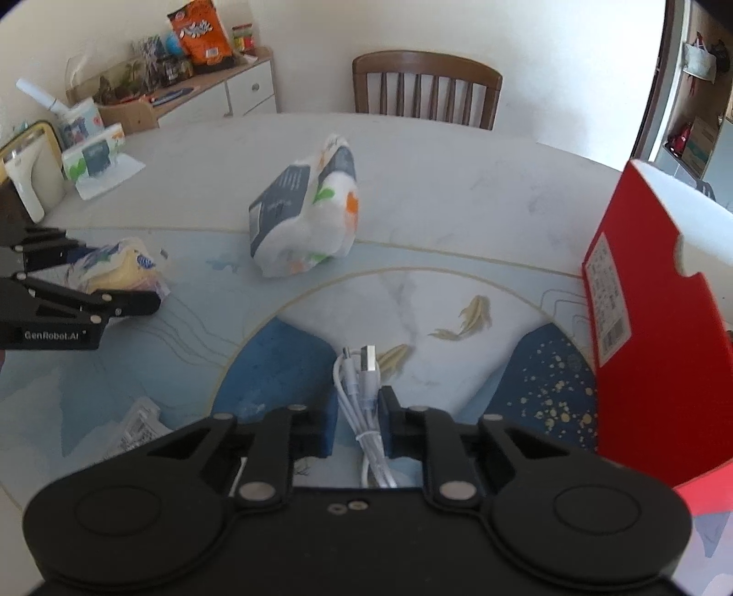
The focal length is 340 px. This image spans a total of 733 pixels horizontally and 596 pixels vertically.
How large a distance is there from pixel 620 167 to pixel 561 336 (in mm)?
1196

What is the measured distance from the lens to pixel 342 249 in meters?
0.215

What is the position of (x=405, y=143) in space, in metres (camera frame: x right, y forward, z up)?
(0.056, 0.385, 0.212)

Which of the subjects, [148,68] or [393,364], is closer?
[393,364]

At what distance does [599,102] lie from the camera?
0.745 metres

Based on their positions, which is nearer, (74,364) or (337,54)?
(74,364)

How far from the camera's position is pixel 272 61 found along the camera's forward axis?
0.894m

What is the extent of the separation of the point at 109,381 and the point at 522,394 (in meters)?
0.272

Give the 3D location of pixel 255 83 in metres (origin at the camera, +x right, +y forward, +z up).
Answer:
(-0.321, 0.836, 0.707)

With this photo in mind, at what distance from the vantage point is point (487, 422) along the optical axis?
84 millimetres

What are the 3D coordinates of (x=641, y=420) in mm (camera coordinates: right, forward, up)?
(141, 120, -53)

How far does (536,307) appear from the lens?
222mm

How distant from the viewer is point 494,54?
75.2 cm

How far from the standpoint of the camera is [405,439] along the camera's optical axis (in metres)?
0.096

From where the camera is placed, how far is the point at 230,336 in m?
0.213

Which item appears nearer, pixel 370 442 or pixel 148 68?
pixel 370 442

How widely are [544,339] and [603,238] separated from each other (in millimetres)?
96

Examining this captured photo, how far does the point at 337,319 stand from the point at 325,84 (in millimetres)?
1065

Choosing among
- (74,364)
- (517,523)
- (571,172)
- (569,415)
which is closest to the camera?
(517,523)

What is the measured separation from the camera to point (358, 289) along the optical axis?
0.235 meters

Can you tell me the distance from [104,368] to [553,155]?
0.566m

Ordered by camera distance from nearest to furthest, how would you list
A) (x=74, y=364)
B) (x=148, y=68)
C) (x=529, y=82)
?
(x=74, y=364) < (x=148, y=68) < (x=529, y=82)

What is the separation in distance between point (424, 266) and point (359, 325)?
0.236 ft
